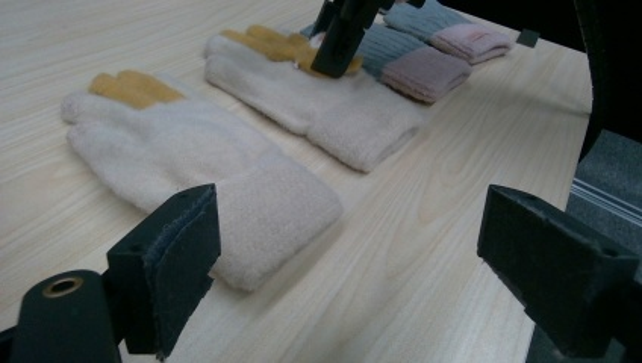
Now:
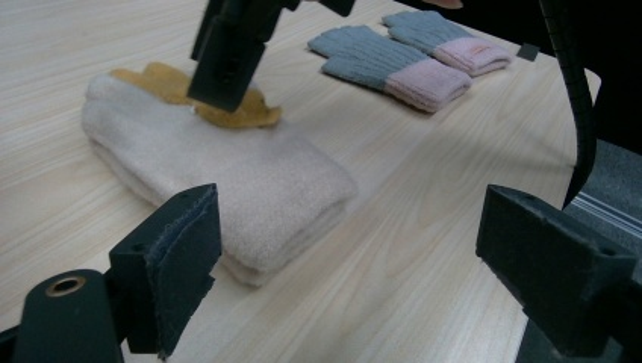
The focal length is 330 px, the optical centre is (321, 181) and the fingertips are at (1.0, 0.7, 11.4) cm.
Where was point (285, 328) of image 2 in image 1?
[280, 336]
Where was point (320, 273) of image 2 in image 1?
[317, 275]
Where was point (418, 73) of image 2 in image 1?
[416, 61]
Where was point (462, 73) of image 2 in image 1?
[461, 61]
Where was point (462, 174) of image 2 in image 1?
[463, 167]
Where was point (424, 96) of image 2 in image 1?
[422, 85]
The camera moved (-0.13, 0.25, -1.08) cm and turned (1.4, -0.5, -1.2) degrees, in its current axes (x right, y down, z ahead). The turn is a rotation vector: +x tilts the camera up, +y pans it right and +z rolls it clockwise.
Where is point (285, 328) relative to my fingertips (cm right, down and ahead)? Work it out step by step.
In image 1: (280, 336)
Lens distortion: small
With the camera's turn undone = (280, 336) rotated by (-1.4, 0.5, 1.2) degrees = (279, 345)
Parallax in y = 345 − 328 = 17 px
Pixels from centre = 345 − 181 = 164 px
Depth = (focal length × move down − pixels from centre × move ahead) ÷ parallax = (330 × 0.25 − 164 × (-1.08)) ÷ 17 = (82.5 − (-177.12)) ÷ 17 = 259.62 ÷ 17 = 15.3 cm
Right of the camera = (x − centre x) × depth ÷ focal length = (285 − 321) × 15.3 ÷ 330 = -1.7 cm
Down from the camera = (y − centre y) × depth ÷ focal length = (328 − 181) × 15.3 ÷ 330 = 6.8 cm
From the fingertips = (right, down, depth) − fingertips = (-1.7, 6.8, 15.3) − (1.0, 0.7, 11.4) = (-2.7, 6.1, 3.9) cm
If I closed now, would that point be between the fingertips? no
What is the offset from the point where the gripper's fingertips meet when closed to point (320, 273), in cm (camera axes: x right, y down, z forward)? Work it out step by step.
In image 1: (317, 275)
Lens distortion: small
With the camera's turn undone = (317, 275) rotated by (-1.4, 0.5, 1.2) degrees = (318, 284)
Parallax in y = 284 − 273 = 11 px
Pixels from centre = 284 − 181 = 103 px
Depth = (focal length × move down − pixels from centre × move ahead) ÷ parallax = (330 × 0.25 − 103 × (-1.08)) ÷ 11 = (82.5 − (-111.24)) ÷ 11 = 193.74 ÷ 11 = 17.6 cm
Right of the camera = (x − centre x) × depth ÷ focal length = (320 − 321) × 17.6 ÷ 330 = -0.1 cm
Down from the camera = (y − centre y) × depth ÷ focal length = (273 − 181) × 17.6 ÷ 330 = 4.9 cm
From the fingertips = (right, down, depth) − fingertips = (-0.1, 4.9, 17.6) − (1.0, 0.7, 11.4) = (-1.1, 4.2, 6.2) cm
If I closed now, would that point be between the fingertips? no
